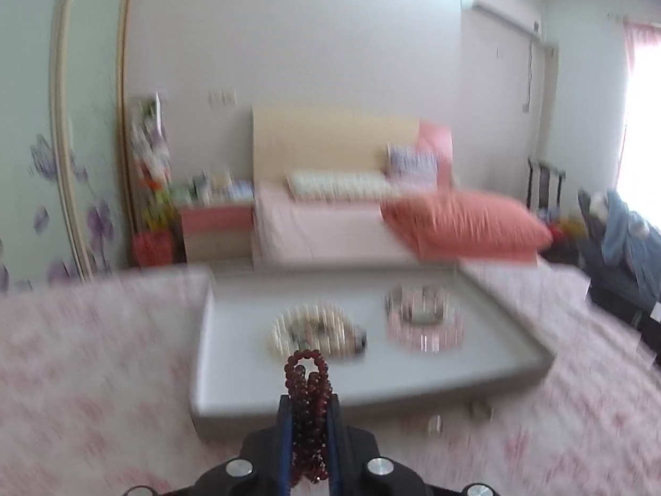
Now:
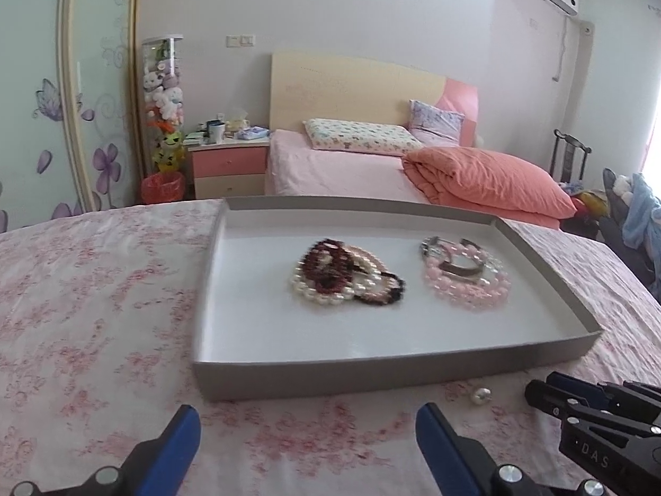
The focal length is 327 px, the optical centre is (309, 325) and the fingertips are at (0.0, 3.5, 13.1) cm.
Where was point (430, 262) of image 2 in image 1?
[393, 313]
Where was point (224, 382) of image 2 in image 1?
[217, 425]
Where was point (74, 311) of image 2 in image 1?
[85, 368]
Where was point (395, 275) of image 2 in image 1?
[360, 328]
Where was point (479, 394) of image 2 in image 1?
[431, 423]
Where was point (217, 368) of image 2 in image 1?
[212, 414]
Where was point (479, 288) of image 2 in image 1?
[437, 332]
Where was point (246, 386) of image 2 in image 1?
[234, 427]
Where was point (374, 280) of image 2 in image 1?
[341, 335]
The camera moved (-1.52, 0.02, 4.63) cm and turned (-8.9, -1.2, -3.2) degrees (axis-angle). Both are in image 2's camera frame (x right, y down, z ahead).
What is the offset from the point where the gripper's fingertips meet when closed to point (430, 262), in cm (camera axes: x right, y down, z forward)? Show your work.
Same point in image 1: (393, 313)
Lens distortion: too large to triangulate
Depth ≈ 27.6 cm
Right of the camera ≈ 11.0 cm
Down from the camera ≈ -5.7 cm
From the fingertips = (right, down, depth) - fingertips = (11.0, -5.7, 27.6) - (0.0, 3.5, 13.1) = (11.0, -9.2, 14.5) cm
Between the fingers? no
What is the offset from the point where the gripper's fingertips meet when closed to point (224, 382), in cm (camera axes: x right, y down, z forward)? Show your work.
Same point in image 1: (217, 425)
Lens distortion: too large to triangulate
Depth ≈ 16.3 cm
Right of the camera ≈ -4.4 cm
Down from the camera ≈ 2.9 cm
From the fingertips = (right, down, depth) - fingertips = (-4.4, 2.9, 16.3) - (0.0, 3.5, 13.1) = (-4.4, -0.6, 3.2) cm
Between the fingers? no
